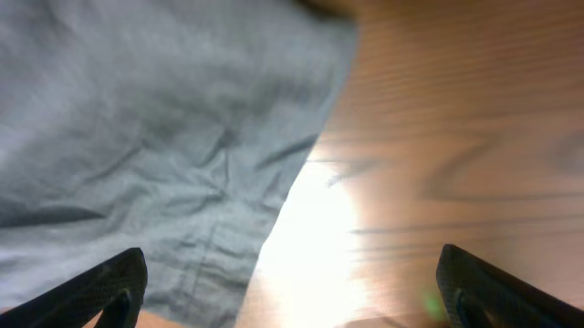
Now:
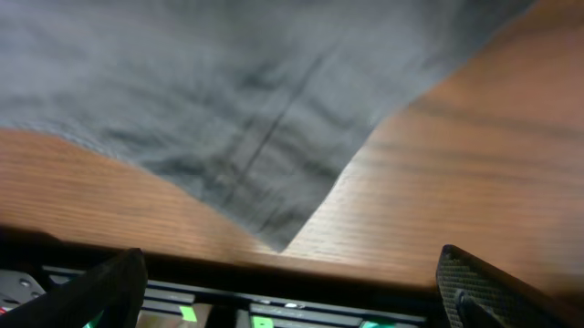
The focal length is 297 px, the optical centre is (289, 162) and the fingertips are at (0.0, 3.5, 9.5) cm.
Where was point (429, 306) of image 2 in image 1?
out of view
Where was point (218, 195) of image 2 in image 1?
[179, 314]
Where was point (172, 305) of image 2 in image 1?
out of view
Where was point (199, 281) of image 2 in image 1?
out of view
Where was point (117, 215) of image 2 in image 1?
out of view
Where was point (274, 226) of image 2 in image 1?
[217, 325]
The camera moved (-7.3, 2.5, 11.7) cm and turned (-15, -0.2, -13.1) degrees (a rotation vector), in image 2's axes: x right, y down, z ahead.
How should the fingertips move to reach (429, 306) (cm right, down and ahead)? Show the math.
Same point in image 1: out of view, so can't triangulate
Estimated depth ~ 22.1 cm
Right of the camera = (x - centre x) * depth / focal length = (429 - 289) * 22.1 / 297 = 10.4 cm
Down from the camera = (y - centre y) * depth / focal length = (306 - 162) * 22.1 / 297 = 10.7 cm
From the fingertips = (right, down, depth) - fingertips = (10.4, 10.7, 22.1) - (0.0, 3.5, 9.5) = (10.4, 7.2, 12.6) cm
Between the fingers? no
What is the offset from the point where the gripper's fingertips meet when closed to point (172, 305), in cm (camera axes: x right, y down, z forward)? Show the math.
Same point in image 1: out of view, so can't triangulate
Estimated depth ~ 24.9 cm
Right of the camera = (x - centre x) * depth / focal length = (172 - 289) * 24.9 / 297 = -9.8 cm
Down from the camera = (y - centre y) * depth / focal length = (305 - 162) * 24.9 / 297 = 12.0 cm
From the fingertips = (right, down, depth) - fingertips = (-9.8, 12.0, 24.9) - (0.0, 3.5, 9.5) = (-9.8, 8.5, 15.4) cm
Between the fingers? no
